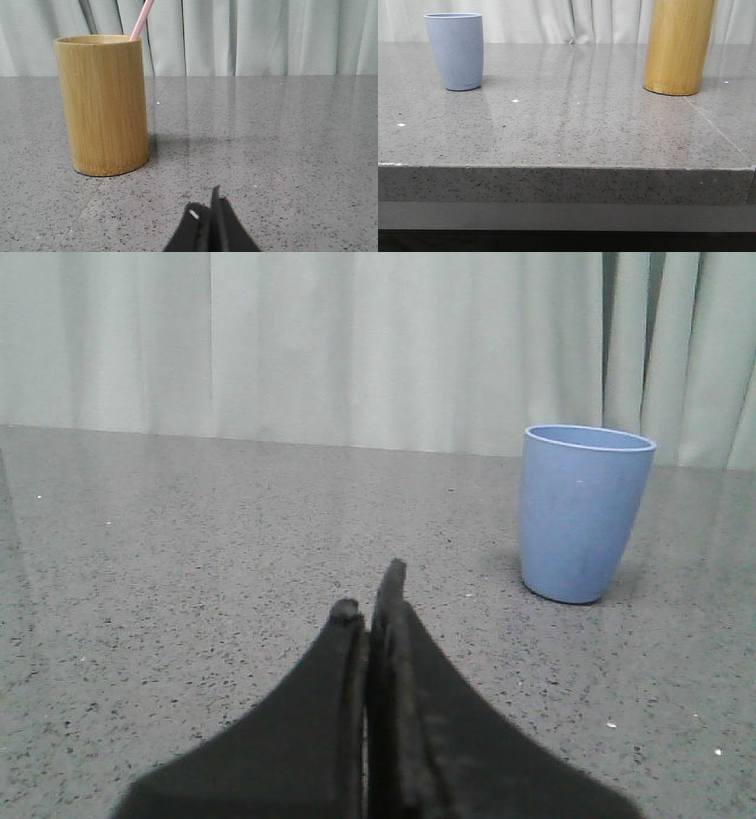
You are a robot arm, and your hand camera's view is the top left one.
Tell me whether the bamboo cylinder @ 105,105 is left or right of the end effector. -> Left.
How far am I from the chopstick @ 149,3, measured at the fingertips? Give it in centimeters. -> 26.6 cm.
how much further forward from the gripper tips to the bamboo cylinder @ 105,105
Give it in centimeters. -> 21.4 cm.
